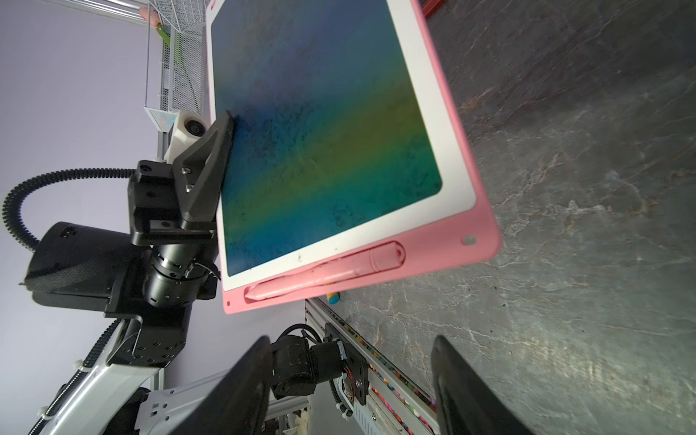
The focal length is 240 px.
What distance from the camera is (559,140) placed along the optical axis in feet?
0.563

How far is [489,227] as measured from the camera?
0.267 feet

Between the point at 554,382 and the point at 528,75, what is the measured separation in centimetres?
21.4

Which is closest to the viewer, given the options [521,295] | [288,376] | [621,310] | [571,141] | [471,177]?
[471,177]

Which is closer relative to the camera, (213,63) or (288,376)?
(213,63)

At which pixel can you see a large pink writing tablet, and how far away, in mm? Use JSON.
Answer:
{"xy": [327, 132], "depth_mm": 125}

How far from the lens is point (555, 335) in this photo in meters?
0.173

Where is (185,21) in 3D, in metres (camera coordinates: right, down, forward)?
(-0.378, -0.406, 0.557)

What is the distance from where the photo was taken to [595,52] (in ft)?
0.507

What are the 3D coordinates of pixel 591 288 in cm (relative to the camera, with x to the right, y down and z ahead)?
(15.5, 4.6, 15.6)

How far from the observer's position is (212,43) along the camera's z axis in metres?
0.204

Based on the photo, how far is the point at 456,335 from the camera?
0.821 ft

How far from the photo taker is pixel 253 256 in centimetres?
16.0

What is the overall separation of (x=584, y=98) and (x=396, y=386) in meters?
0.358

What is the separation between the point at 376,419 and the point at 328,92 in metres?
0.443

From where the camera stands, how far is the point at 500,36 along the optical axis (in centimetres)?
21.0

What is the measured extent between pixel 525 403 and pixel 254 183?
0.844ft

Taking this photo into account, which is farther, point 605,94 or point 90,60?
point 90,60
